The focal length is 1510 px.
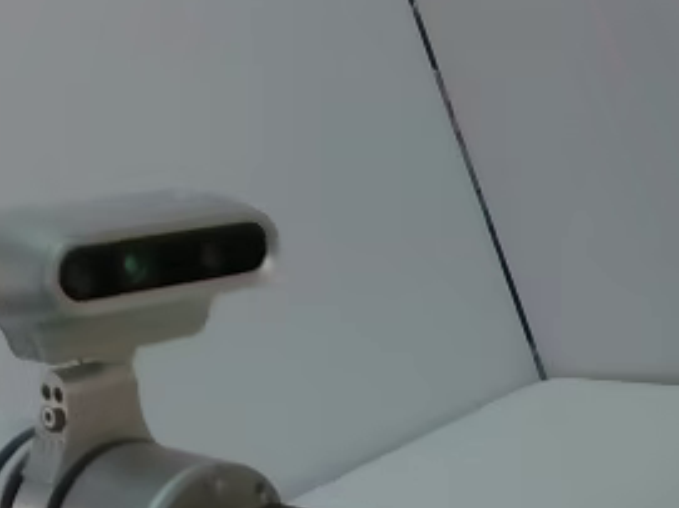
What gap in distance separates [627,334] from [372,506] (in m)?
0.197

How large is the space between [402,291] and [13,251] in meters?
0.604

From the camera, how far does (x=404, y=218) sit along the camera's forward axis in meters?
1.010

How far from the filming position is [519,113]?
0.961 m

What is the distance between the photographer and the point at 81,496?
0.444 meters

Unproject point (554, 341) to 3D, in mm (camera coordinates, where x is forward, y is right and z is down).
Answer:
(1022, 146, 59)

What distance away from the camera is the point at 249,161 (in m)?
0.972

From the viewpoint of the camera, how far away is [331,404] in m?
0.990

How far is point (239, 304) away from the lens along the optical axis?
96.9cm

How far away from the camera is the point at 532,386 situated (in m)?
1.040

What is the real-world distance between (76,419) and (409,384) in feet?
1.897

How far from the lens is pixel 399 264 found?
100.8 cm

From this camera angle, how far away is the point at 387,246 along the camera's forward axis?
39.58 inches

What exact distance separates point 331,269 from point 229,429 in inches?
4.88

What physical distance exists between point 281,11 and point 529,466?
333 mm

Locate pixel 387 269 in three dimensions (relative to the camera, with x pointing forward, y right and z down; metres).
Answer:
(1.005, 0.031, 0.010)

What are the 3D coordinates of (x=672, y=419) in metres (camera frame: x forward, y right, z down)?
(0.850, 0.189, 0.094)

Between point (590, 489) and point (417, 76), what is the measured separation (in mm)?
340
